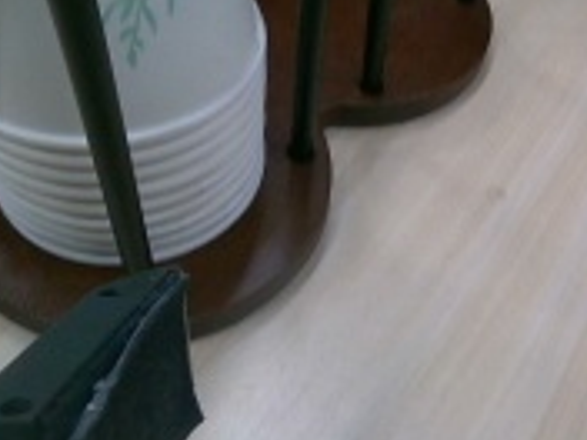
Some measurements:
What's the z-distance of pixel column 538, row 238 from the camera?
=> 21.5 cm
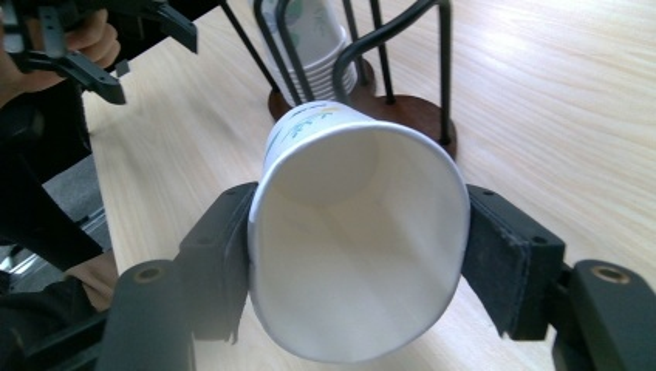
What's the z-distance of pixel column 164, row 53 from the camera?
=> 49.5 cm
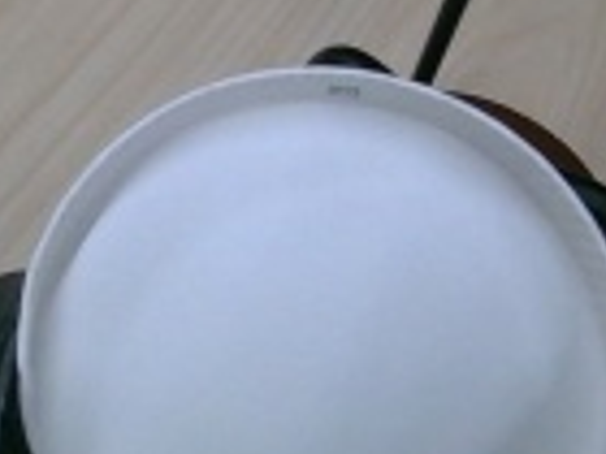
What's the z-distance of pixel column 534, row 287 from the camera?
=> 8.6 cm
